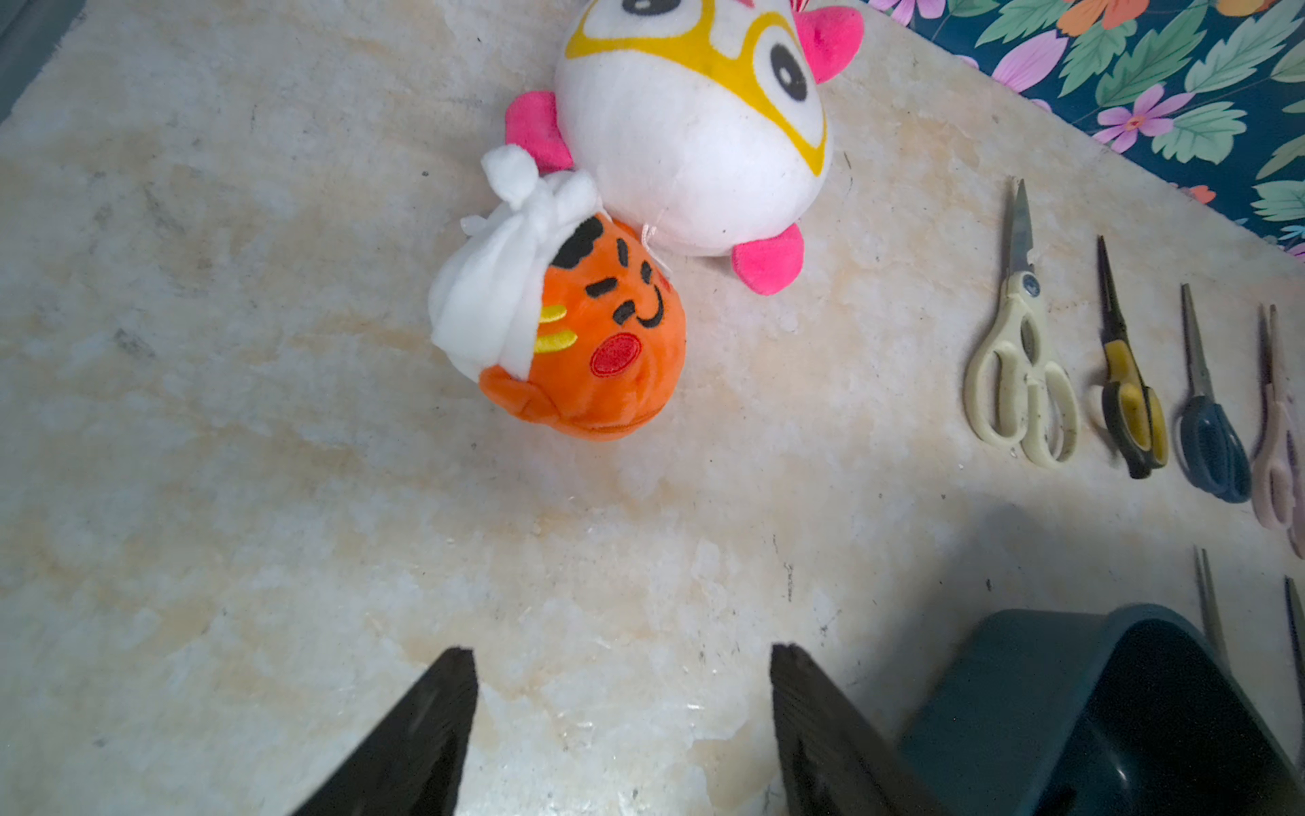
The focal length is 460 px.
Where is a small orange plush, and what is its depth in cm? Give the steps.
Position in the image: (609, 344)
Edges: (551, 425), (653, 262)
Size in the image = sqrt((653 - 551)^2 + (425 - 262)^2) = 192 px
Actual size ≈ 6.8 cm
Depth = focal length * actual size / size in the image = 460 * 6.8 / 192 = 16.3 cm
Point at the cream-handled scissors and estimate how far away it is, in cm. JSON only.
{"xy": [1035, 389], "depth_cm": 28.5}
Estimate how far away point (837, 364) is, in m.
0.254
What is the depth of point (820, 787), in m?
0.076
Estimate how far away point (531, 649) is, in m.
0.180
